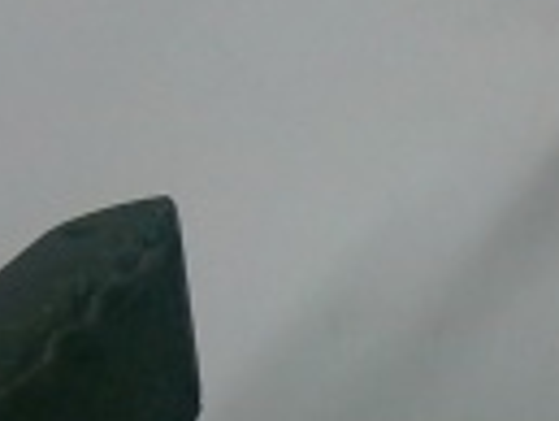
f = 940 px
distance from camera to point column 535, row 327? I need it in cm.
16 cm
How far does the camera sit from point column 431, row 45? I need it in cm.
21 cm
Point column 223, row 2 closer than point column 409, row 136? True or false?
false
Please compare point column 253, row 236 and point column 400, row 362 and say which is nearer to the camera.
point column 400, row 362
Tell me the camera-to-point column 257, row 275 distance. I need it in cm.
18 cm
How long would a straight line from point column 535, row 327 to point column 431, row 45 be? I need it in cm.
8 cm
